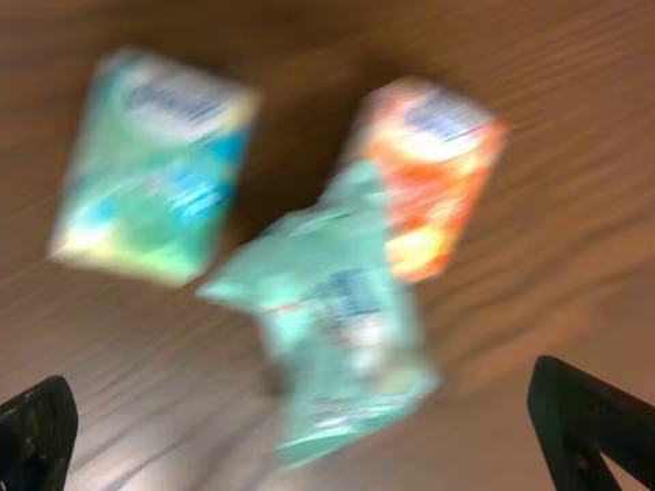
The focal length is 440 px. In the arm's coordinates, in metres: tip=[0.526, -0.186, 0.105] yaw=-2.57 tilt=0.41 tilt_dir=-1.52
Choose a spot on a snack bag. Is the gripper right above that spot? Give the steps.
Snack bag: pixel (168, 115)
Where the gripper would land: (241, 302)
Error right in the image ≈ -0.028 m
Error up in the image ≈ 0.074 m
Image right, in the arm's axes = (cos(yaw), sin(yaw)) = (cos(-2.57), sin(-2.57)) = (-0.841, -0.541)
Image up, in the arm's axes = (-sin(yaw), cos(yaw)) = (0.541, -0.841)
Move = error right × image right + error up × image up = -0.028 × (-0.841, -0.541) + 0.074 × (0.541, -0.841) = (0.064, -0.047) m
Goal = tip + move = (0.526, -0.186) + (0.064, -0.047) = (0.590, -0.233) m
Distance to move = √(0.064² + (-0.047)²) = 0.079 m
Lined up (within 0.02 m)? 0.079 ≥ 0.02, so no
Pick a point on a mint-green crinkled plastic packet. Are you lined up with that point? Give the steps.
Mint-green crinkled plastic packet: pixel (309, 277)
Where the gripper would land: (241, 302)
Error right in the image ≈ 0.022 m
Error up in the image ≈ 0.016 m
Image right, in the arm's axes = (cos(yaw), sin(yaw)) = (cos(-2.57), sin(-2.57)) = (-0.841, -0.541)
Image up, in the arm's axes = (-sin(yaw), cos(yaw)) = (0.541, -0.841)
Move = error right × image right + error up × image up = 0.022 × (-0.841, -0.541) + 0.016 × (0.541, -0.841) = (-0.010, -0.025) m
Goal = tip + move = (0.526, -0.186) + (-0.010, -0.025) = (0.516, -0.211) m
Distance to move = √((-0.010)² + (-0.025)²) = 0.027 m
Lined up (within 0.02 m)? 0.027 ≥ 0.02, so no
